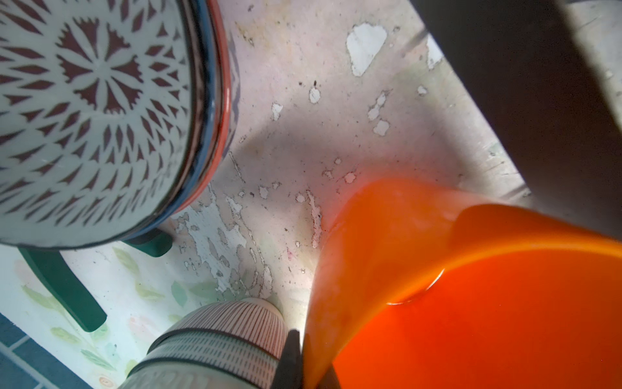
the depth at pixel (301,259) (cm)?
16.4 centimetres
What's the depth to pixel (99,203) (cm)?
9.0 centimetres
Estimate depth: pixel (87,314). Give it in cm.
22.0 centimetres
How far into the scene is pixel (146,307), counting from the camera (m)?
0.218 metres
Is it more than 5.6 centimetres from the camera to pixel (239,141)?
yes
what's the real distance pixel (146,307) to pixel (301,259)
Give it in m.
0.172 metres
